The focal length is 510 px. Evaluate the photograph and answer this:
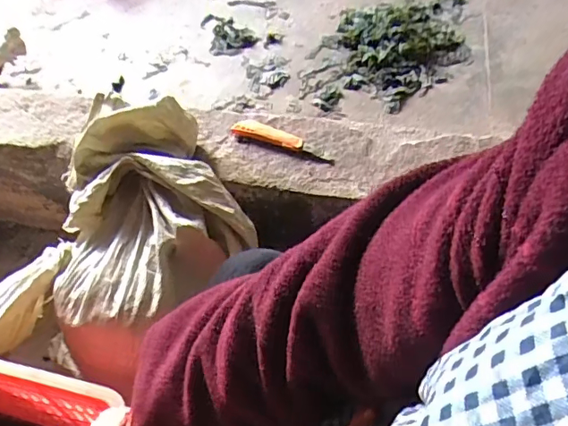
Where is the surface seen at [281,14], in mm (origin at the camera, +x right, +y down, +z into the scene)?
(-9, -698, 1783)

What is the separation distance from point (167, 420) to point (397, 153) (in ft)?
2.102

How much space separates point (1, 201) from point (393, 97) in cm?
101.0

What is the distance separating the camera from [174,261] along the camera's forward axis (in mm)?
781

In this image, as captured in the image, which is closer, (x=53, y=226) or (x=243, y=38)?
(x=53, y=226)

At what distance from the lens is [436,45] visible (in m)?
1.491

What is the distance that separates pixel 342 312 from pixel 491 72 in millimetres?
1297

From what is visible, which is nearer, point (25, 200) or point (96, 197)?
point (96, 197)

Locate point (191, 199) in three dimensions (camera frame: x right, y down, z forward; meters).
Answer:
(-0.146, -0.022, 0.802)

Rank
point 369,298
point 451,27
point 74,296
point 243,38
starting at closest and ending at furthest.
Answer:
point 369,298, point 74,296, point 451,27, point 243,38

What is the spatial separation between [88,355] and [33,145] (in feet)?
1.628

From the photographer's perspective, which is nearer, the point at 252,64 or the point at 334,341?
the point at 334,341

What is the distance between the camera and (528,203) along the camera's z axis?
6.66 inches

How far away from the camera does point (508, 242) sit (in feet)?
0.592

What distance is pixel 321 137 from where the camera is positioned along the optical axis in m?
0.947

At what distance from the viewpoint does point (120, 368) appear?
752 millimetres

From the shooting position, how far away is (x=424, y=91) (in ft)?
4.548

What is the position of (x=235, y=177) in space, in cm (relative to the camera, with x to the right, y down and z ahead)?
(-8.6, -6.3, 90.1)

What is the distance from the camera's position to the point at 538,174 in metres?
0.166

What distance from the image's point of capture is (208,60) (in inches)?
68.36

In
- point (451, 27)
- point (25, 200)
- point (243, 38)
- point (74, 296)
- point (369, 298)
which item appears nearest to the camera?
point (369, 298)

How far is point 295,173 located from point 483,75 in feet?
2.532

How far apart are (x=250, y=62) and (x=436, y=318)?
5.060 feet
